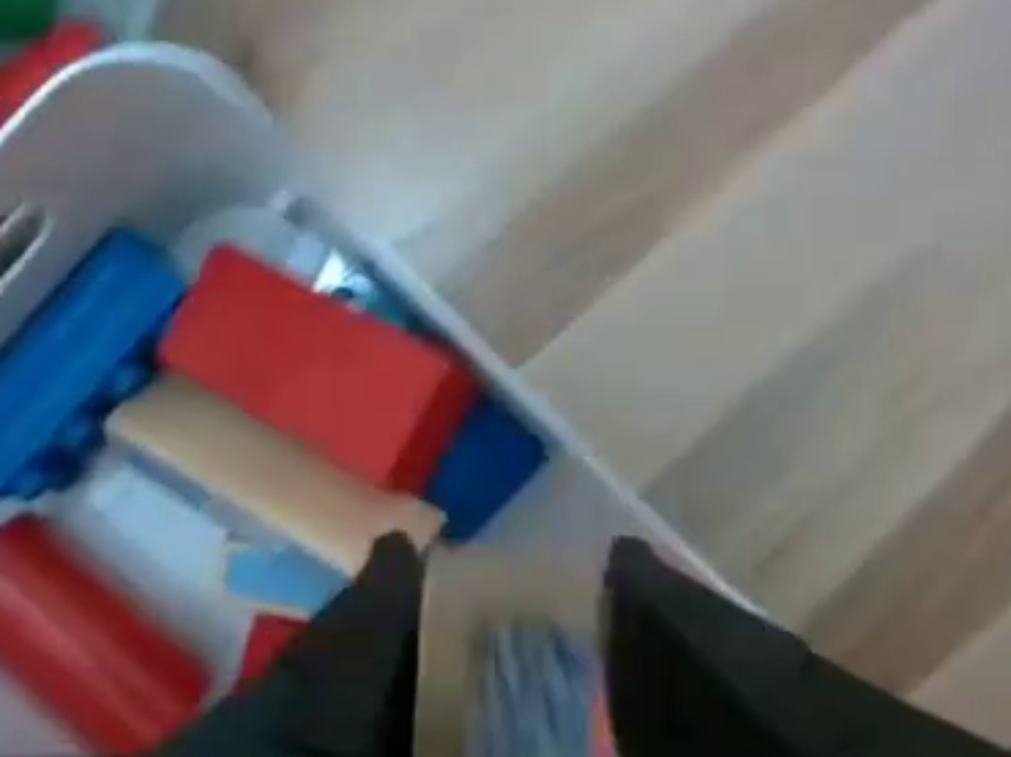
Operator: If tape were laid horizontally from the left edge of the picture, which would it reach using less tape, the red block seen at (318, 367) or the blue block seen at (15, 438)? Format: JSON
Robot: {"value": "the blue block"}
Operator: Bucketing x into two bins where bin 0 is the left half, which does the blue block seen at (15, 438) fall in, column 1 or column 0? Format: JSON
Robot: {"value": "column 0"}
